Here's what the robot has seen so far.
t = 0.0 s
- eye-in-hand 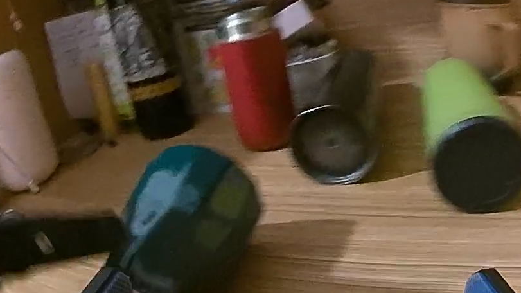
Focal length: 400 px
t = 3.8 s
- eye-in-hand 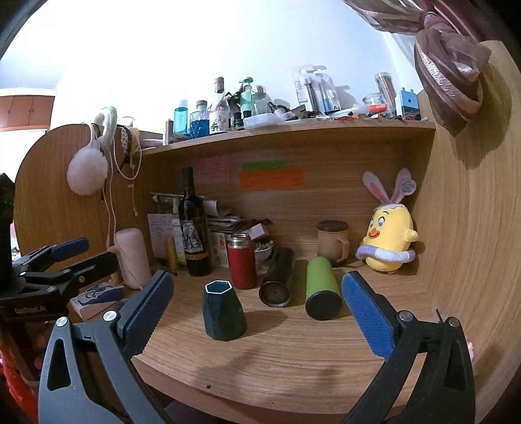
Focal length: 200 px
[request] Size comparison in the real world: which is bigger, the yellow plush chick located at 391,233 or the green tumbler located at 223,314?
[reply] the yellow plush chick
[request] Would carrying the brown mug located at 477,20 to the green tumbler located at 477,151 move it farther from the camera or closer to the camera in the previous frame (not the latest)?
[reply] closer
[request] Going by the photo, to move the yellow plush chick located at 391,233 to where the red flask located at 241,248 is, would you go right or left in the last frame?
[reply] left
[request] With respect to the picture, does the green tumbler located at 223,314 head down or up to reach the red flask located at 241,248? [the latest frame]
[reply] up
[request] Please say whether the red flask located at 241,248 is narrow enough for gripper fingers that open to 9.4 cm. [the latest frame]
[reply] yes
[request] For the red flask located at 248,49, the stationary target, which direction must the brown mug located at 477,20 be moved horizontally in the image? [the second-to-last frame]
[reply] left
